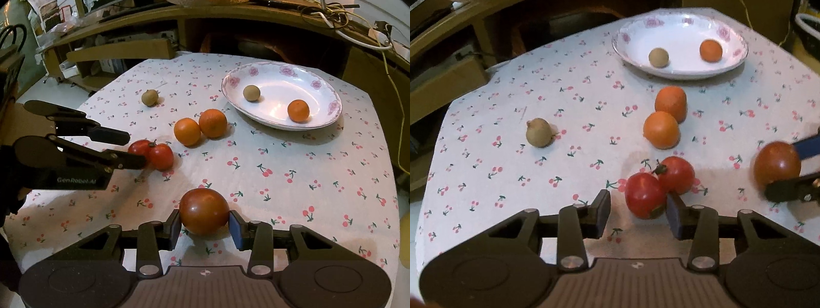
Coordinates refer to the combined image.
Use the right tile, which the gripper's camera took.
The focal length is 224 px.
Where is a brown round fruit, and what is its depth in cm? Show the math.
Location: (538, 132)
Edges: (539, 148), (542, 118)
Size in the image = sqrt((542 - 539)^2 + (148 - 118)^2) = 30 px
True size: about 2.8 cm
Distance from the camera = focal length * true size / size in the image = 224 * 2.8 / 30 = 20.9 cm
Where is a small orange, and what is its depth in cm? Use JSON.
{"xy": [711, 50], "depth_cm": 25.2}
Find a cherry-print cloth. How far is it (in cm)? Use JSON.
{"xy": [575, 102], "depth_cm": 24.2}
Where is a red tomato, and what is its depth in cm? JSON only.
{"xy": [645, 195], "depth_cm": 13.9}
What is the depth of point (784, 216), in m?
0.145
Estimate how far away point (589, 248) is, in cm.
14.4
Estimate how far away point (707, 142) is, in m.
0.198
